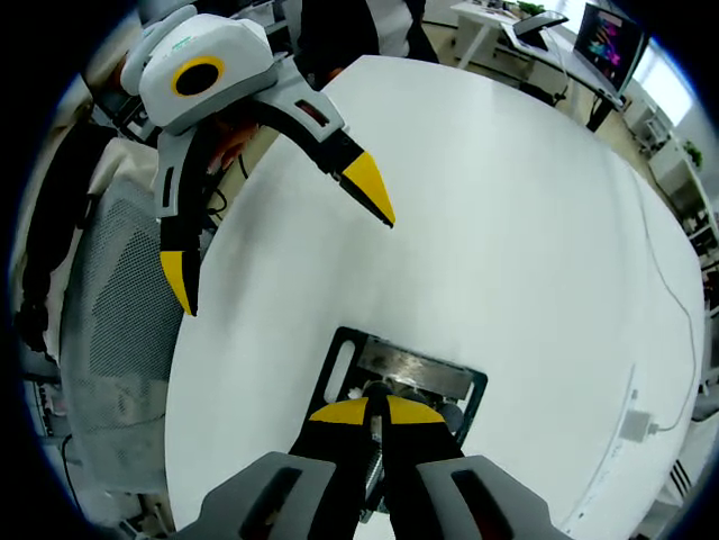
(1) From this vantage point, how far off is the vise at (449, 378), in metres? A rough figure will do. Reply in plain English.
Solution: The range from the camera to the vise at (449, 378) is 0.14 metres.
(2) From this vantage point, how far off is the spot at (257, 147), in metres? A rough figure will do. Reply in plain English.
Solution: The range from the camera to the spot at (257, 147) is 1.23 metres.
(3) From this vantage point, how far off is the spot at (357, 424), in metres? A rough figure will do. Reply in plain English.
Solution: The range from the camera to the spot at (357, 424) is 0.08 metres.
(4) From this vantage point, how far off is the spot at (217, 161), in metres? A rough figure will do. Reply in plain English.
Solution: The range from the camera to the spot at (217, 161) is 0.13 metres.
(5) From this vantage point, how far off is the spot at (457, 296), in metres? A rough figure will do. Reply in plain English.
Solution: The range from the camera to the spot at (457, 296) is 0.20 metres.
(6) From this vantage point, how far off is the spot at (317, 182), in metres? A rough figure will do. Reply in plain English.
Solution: The range from the camera to the spot at (317, 182) is 0.23 metres.
